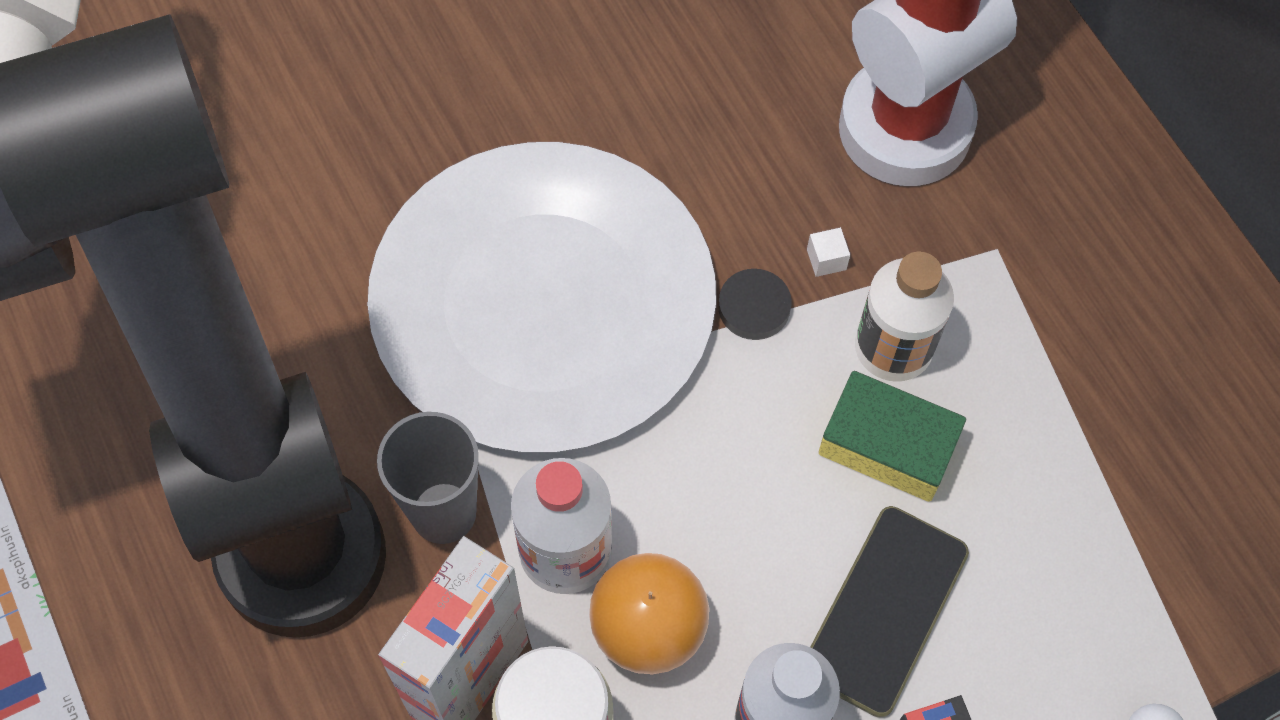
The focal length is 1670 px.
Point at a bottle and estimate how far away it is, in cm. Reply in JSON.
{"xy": [904, 317], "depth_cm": 117.6}
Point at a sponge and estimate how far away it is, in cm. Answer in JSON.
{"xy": [891, 436], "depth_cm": 119.9}
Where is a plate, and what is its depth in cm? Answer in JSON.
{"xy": [542, 296], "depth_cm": 128.1}
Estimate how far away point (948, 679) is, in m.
1.164
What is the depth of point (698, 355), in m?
1.242
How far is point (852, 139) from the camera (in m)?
1.315
